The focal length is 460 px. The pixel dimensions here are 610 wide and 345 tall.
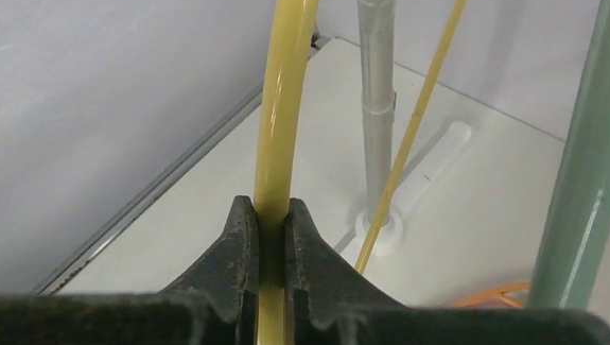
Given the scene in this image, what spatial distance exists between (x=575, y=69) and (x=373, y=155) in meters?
0.27

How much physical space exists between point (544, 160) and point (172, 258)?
1.608 feet

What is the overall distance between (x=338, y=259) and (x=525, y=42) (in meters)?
0.52

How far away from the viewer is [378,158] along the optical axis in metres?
0.41

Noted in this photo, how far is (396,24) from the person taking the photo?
648 mm

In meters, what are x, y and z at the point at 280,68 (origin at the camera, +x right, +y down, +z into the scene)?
(-0.006, -0.026, 0.111)

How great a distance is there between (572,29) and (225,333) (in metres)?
0.54

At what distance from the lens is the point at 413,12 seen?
1.998 ft

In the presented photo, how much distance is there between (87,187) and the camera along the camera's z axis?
0.65 metres

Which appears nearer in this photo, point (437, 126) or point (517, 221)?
point (517, 221)

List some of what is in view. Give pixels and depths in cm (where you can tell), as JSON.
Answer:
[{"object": "grey rail post", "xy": [376, 58], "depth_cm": 30.5}, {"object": "yellow hanger", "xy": [294, 58]}]

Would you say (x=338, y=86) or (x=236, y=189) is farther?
(x=338, y=86)

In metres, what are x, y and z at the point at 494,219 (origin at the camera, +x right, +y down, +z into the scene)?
(0.223, 0.054, 0.553)

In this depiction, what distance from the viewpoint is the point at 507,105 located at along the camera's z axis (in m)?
0.62

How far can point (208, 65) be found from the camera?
2.290 ft

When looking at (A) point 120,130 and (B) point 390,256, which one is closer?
(B) point 390,256

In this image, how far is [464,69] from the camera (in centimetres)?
62.2

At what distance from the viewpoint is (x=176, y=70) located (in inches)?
25.86
